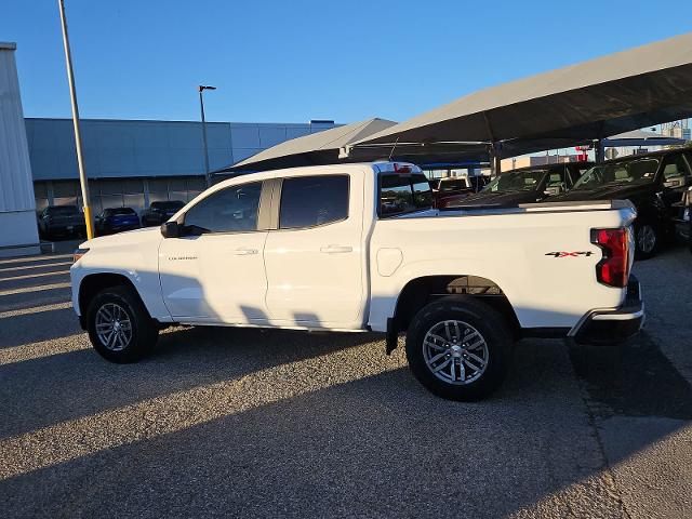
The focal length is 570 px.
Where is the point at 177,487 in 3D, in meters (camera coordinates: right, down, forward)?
(-0.99, 1.35, 3.36)

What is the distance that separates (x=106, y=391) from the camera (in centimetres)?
505

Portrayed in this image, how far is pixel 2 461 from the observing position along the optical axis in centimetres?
381

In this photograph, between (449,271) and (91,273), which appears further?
(91,273)

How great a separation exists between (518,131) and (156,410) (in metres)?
13.9

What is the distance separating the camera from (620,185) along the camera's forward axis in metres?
10.8

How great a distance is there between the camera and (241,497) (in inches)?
126

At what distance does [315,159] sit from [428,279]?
1817 centimetres

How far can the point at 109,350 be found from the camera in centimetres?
586

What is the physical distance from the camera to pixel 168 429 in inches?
164

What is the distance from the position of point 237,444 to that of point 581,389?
273cm

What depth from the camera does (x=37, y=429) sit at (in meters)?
4.30

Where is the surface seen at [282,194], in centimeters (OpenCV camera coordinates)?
(-58, -60, 524)

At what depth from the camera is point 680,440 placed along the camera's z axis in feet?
11.8

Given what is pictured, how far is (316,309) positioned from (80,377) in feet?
8.15

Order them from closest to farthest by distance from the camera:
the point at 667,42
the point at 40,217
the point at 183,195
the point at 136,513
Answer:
the point at 136,513, the point at 667,42, the point at 40,217, the point at 183,195

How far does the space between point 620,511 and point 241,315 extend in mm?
3437

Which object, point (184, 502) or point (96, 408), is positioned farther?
point (96, 408)

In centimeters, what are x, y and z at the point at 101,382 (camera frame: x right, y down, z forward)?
(-229, 115, 532)

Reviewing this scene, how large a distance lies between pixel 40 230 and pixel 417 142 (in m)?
21.8

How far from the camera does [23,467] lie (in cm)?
371

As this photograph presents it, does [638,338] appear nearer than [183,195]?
Yes

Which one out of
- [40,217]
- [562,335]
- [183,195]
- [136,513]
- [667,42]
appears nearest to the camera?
[136,513]
